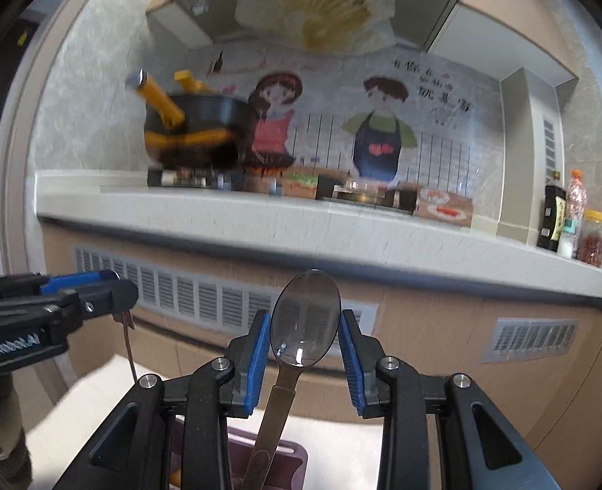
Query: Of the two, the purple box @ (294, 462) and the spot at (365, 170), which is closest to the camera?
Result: purple box @ (294, 462)
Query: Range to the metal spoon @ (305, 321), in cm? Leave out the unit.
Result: 12.1
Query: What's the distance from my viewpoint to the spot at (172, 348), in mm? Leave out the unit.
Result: 348
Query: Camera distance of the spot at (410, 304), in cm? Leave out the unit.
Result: 27.8
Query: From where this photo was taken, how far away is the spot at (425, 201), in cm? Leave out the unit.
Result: 77.7
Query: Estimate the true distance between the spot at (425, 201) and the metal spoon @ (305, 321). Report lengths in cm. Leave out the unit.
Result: 80.8
